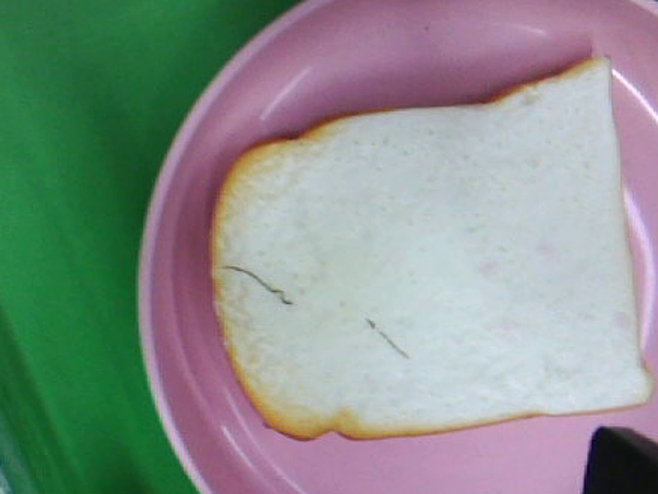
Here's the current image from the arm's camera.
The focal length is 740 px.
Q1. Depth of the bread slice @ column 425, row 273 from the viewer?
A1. 23.2 centimeters

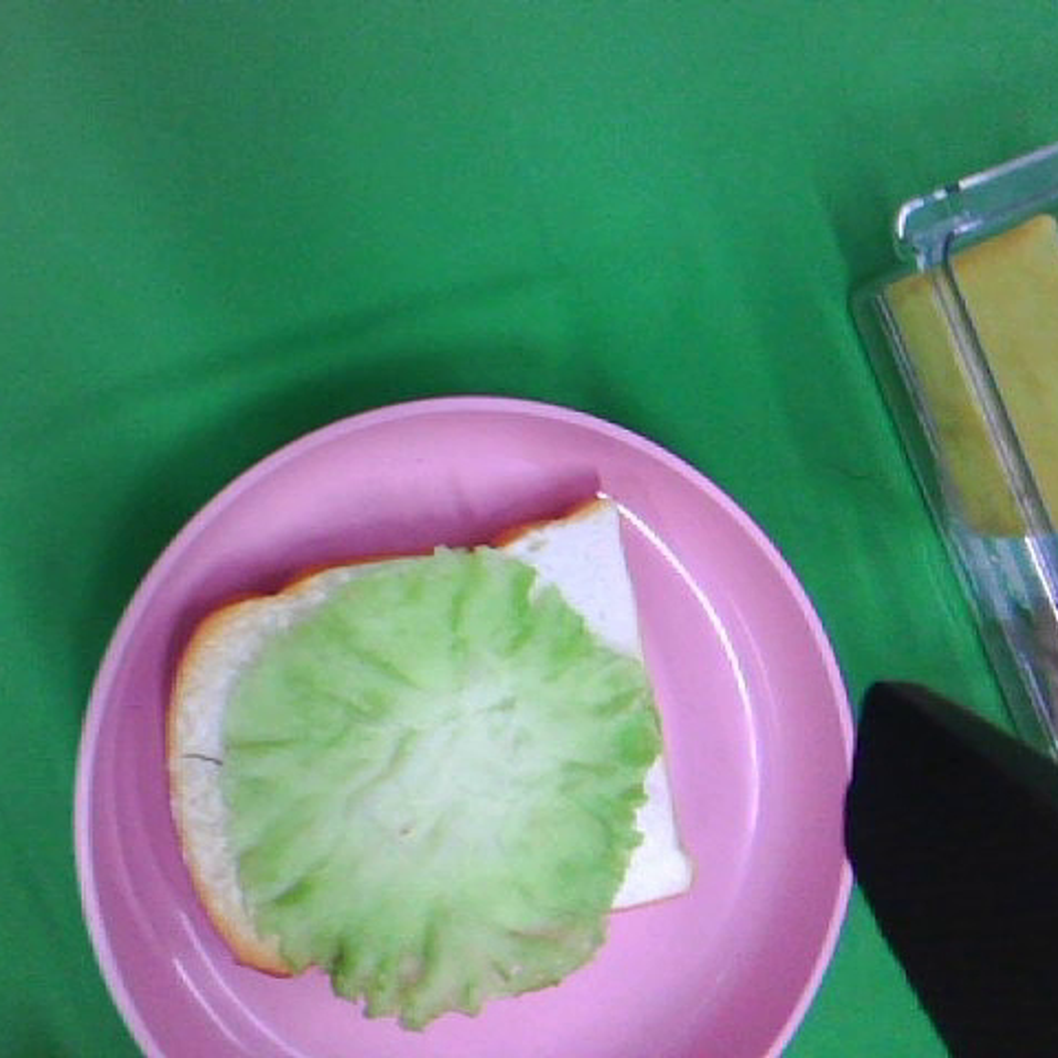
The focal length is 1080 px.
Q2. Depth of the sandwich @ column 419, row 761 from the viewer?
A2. 28.4 centimeters

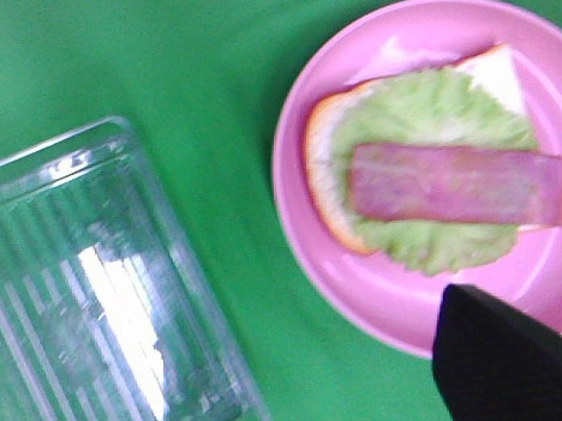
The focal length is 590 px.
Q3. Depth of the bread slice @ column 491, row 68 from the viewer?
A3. 33.4 centimeters

